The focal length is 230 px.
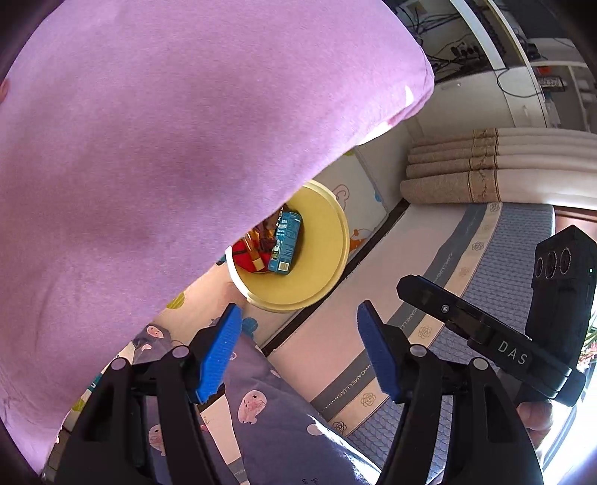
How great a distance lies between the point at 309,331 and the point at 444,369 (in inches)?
27.03

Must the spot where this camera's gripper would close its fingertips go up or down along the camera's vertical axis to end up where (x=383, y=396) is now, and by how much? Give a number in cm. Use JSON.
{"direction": "down", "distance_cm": 26.6}

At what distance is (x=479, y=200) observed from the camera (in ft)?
1.868

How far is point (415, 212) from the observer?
33.13 inches

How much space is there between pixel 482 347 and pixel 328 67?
0.257 m

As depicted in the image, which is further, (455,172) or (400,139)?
(400,139)

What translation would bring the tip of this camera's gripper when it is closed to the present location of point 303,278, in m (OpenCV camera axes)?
(0.011, 0.041, 0.474)

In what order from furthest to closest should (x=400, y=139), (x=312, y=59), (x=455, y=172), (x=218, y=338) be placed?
(x=400, y=139), (x=455, y=172), (x=312, y=59), (x=218, y=338)

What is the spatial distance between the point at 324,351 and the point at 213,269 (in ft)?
1.333

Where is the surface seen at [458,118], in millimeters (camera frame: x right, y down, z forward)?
(655, -540, 652)

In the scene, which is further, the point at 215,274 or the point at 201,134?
the point at 215,274

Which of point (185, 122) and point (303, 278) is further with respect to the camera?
point (303, 278)

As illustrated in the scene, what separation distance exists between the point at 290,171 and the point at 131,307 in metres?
0.190

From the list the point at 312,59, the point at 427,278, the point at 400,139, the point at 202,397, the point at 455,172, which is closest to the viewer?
the point at 202,397

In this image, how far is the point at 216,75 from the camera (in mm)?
137

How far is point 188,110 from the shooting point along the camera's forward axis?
0.446 ft

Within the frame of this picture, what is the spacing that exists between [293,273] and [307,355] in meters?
0.249

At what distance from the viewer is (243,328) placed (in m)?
0.730

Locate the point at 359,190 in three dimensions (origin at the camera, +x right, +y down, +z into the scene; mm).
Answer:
(233, -227, 846)

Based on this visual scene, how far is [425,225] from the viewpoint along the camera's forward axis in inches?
28.80

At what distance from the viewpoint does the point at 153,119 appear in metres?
0.127

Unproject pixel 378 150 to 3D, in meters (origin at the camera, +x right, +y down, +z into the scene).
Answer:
(0.336, -0.418, 0.861)

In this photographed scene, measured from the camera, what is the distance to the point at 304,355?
2.078 feet

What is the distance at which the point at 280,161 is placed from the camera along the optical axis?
19.0cm

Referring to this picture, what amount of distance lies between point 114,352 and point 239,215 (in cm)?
19.2

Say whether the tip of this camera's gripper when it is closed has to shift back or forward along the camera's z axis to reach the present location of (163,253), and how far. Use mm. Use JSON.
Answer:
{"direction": "forward", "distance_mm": 30}

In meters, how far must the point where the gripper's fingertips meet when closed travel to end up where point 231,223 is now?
0.101
